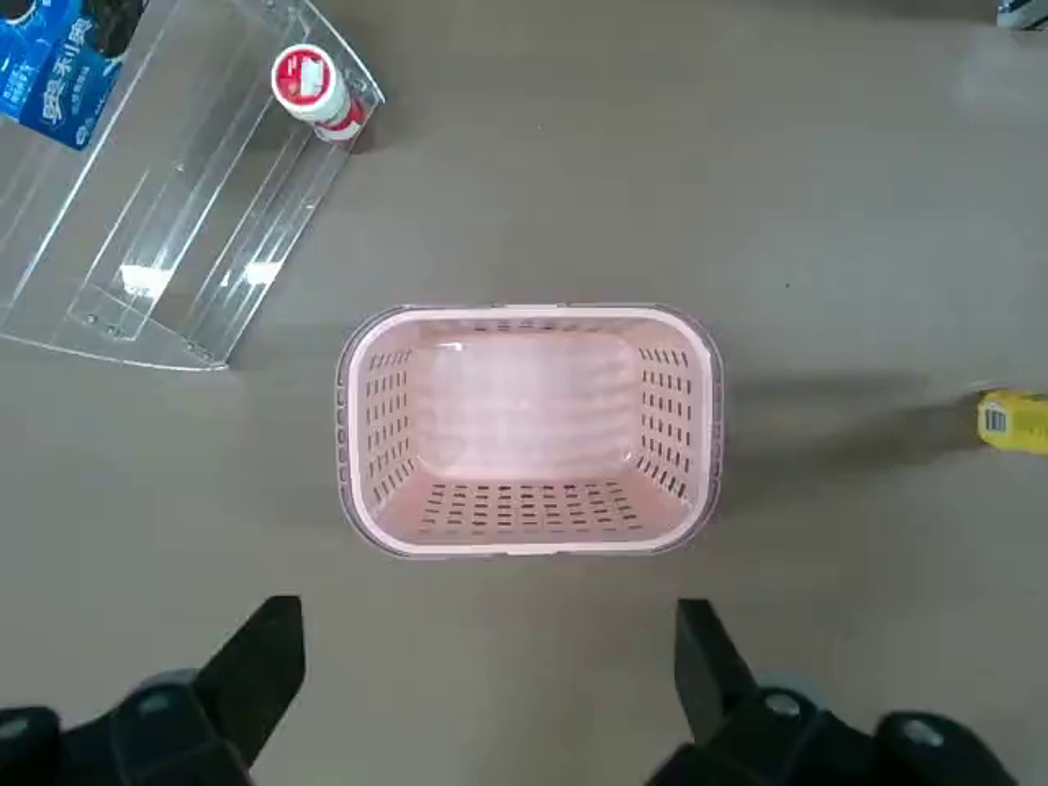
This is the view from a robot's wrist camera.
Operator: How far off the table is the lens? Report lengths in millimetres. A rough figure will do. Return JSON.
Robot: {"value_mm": 662}
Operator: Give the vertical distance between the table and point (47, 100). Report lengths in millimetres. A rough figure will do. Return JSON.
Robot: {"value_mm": 243}
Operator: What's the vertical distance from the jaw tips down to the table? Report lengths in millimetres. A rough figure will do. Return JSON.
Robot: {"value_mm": 513}
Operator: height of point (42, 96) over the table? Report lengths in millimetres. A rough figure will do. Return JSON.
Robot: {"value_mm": 247}
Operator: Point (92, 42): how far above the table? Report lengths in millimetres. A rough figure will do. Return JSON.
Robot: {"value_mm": 235}
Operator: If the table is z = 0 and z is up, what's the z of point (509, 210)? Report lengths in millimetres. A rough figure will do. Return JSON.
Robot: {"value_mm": 0}
